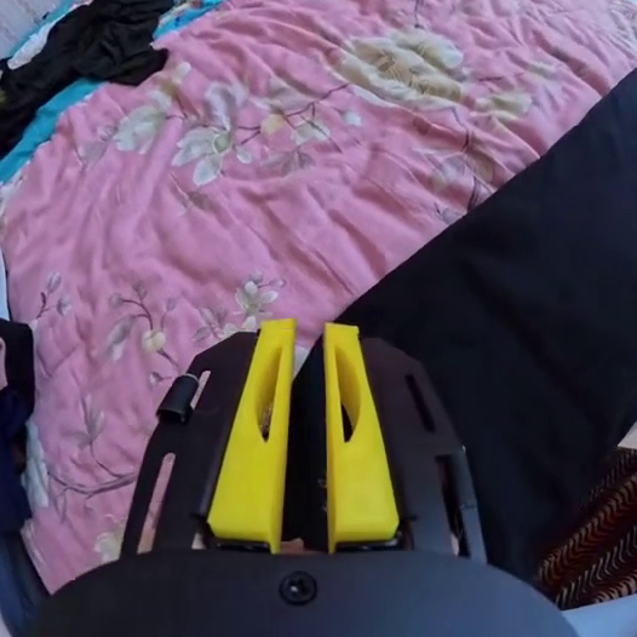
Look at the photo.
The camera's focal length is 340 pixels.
From this vantage point, how far off is the black long pants at [562, 273]? In millimeters, please. A rough figure will do. Just the number.
Answer: 251
Range to the bed at [296, 91]? In millimeters, please. A rough figure will do. Just the number.
Answer: 376
Between pixel [400, 585] and pixel [168, 102], which is at greater depth?
Answer: pixel [168, 102]
What is the depth value of pixel [344, 59]? In millimeters, please. A rough figure will do. Just the number.
Answer: 375
